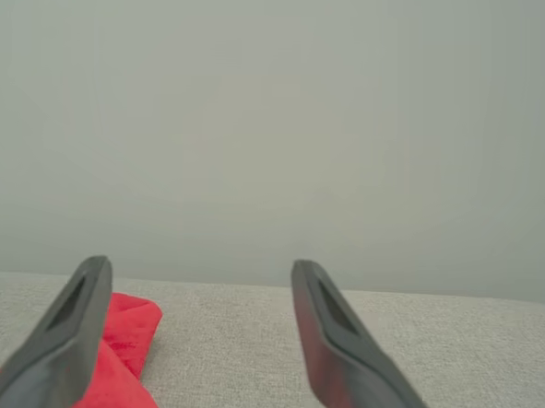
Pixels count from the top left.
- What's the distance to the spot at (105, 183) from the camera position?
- Approximately 66 centimeters.
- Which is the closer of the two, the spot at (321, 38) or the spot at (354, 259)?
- The spot at (321, 38) is the nearer one.
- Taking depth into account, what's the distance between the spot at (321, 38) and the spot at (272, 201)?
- roughly 22 centimeters
